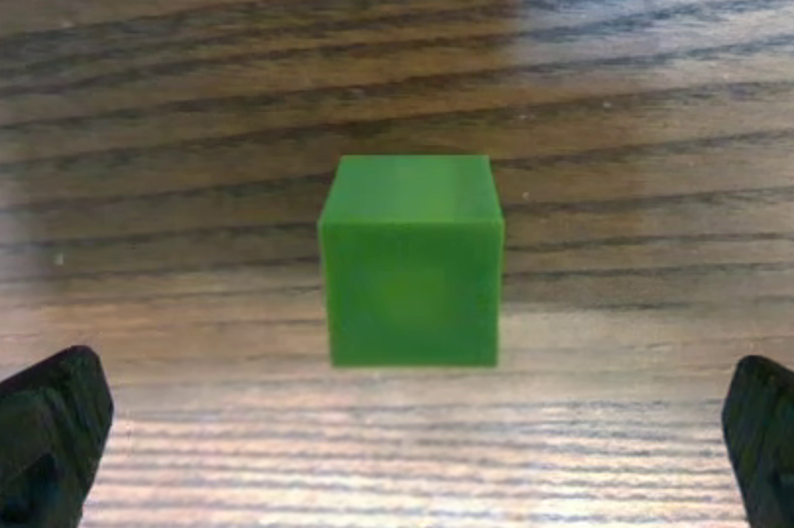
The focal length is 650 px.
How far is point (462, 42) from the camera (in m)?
0.11
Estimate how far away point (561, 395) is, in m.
0.13
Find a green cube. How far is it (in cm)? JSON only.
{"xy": [411, 287], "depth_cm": 9.1}
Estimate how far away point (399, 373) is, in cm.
13.2
